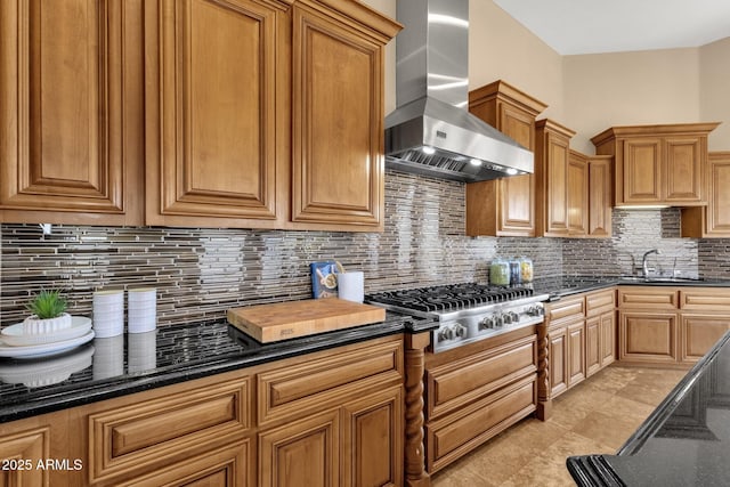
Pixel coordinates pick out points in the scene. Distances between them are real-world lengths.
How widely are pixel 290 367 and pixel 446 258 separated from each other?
1863 millimetres

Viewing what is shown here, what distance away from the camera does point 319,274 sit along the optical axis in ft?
6.75

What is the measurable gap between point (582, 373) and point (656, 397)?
62 centimetres

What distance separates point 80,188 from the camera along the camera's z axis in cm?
116

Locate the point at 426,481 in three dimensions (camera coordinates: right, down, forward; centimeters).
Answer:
(30, 119, 178)

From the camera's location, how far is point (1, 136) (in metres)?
1.04

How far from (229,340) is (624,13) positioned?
15.3 ft

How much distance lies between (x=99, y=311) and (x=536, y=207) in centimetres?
328

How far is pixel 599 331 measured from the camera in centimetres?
338

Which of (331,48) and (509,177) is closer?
(331,48)

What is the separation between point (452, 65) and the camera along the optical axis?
2.52m

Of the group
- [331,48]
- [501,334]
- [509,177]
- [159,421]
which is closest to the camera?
[159,421]

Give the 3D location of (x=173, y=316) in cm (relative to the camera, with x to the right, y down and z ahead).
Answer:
(-88, 33, 163)

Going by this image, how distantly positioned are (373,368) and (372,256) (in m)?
0.96

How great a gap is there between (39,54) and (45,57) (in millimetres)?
15

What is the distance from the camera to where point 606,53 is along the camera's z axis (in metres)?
4.35

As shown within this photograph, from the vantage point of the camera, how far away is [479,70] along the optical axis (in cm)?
325

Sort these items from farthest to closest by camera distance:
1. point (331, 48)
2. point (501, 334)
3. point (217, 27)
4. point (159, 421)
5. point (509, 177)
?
point (509, 177) > point (501, 334) > point (331, 48) > point (217, 27) > point (159, 421)

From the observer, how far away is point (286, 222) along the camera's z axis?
64.4 inches

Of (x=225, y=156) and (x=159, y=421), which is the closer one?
(x=159, y=421)

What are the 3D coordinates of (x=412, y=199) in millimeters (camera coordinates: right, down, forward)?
(351, -330, 2643)

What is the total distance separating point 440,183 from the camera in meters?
2.85

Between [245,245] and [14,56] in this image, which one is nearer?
[14,56]
